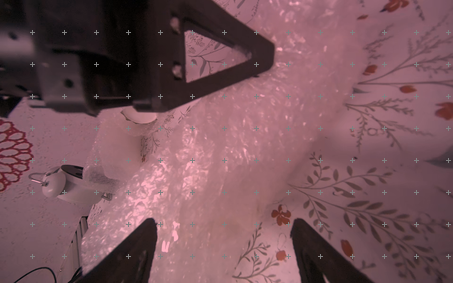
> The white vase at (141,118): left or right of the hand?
left
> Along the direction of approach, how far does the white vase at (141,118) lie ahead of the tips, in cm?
28.4
